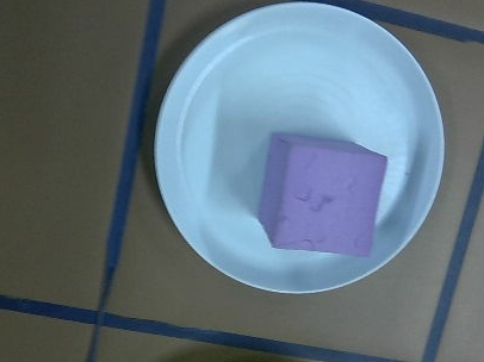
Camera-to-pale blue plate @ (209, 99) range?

35.4 cm

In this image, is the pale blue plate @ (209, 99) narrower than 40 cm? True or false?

True

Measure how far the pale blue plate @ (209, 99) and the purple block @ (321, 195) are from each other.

10.0 cm

